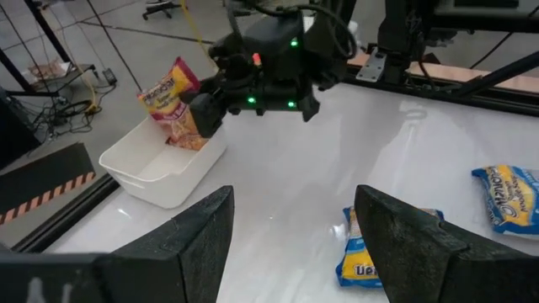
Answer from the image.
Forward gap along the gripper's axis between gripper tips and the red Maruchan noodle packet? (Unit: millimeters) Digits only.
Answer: 378
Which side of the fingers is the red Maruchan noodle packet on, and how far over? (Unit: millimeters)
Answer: 191 left
